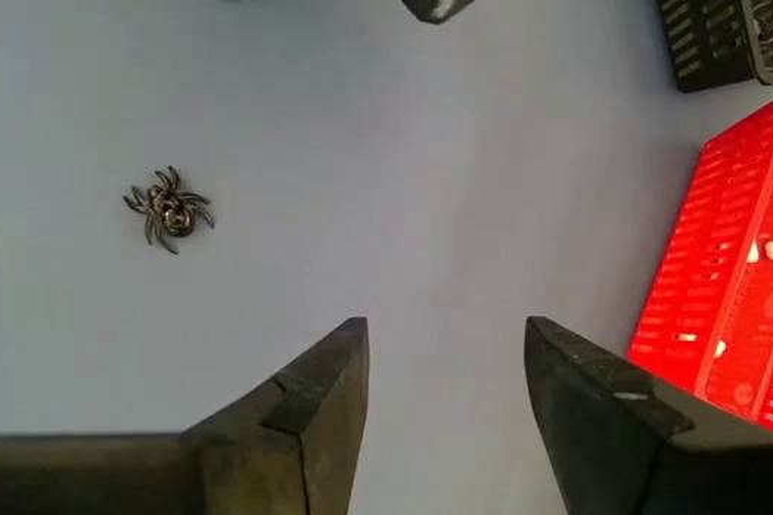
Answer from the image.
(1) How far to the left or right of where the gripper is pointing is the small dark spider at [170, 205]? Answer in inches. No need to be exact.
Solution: 4 inches left
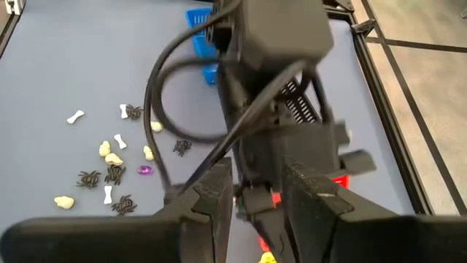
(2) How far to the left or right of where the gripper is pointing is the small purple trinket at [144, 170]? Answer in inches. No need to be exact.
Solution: 6 inches left
